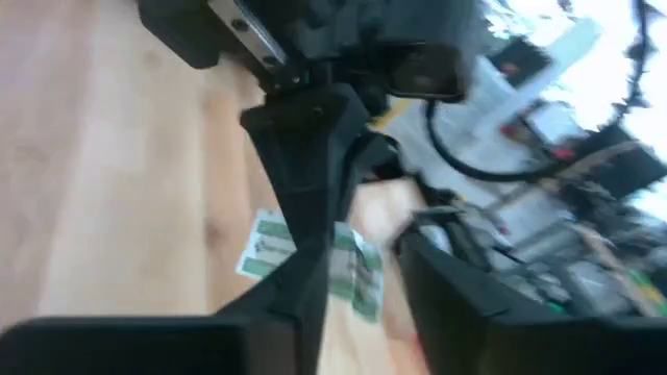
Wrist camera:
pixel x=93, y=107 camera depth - 252 mm.
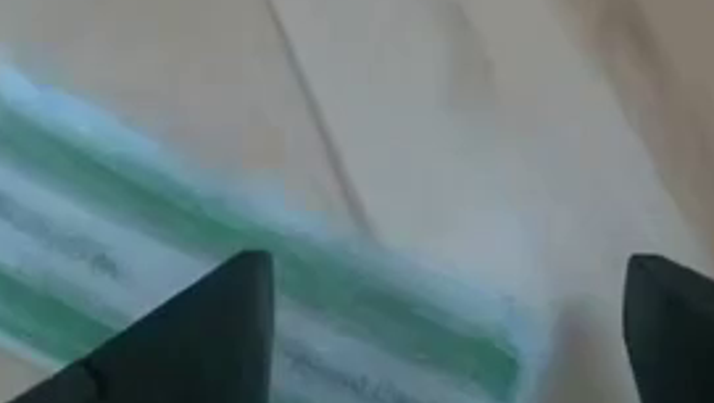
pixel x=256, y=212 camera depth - 125 mm.
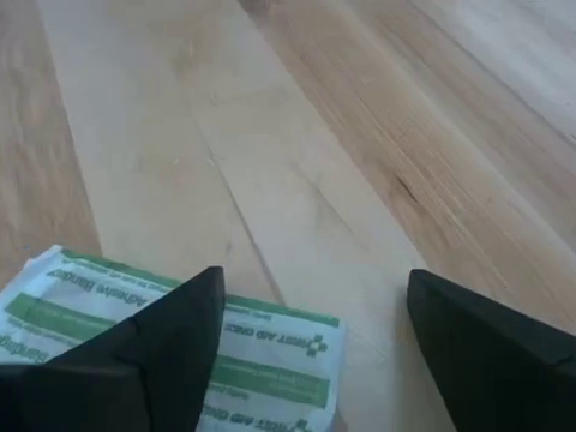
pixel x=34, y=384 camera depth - 36 mm.
